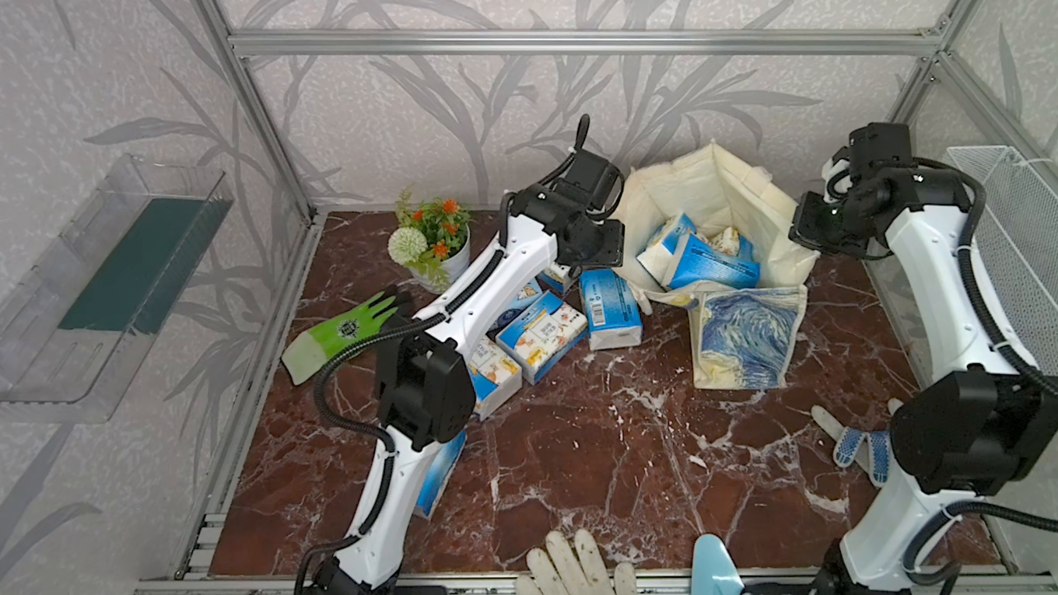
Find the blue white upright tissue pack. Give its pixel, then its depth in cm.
(611, 306), 97.4 cm
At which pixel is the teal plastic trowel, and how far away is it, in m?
(716, 586), 0.774 m
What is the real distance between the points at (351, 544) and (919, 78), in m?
1.135
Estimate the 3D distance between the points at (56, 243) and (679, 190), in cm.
87.9
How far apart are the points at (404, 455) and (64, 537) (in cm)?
43.8
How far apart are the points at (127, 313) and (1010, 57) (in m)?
1.208
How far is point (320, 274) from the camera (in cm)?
113.1
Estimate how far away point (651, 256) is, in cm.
99.3
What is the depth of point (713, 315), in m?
0.877
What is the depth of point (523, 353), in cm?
93.1
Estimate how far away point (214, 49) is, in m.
0.940
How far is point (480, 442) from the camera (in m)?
0.906
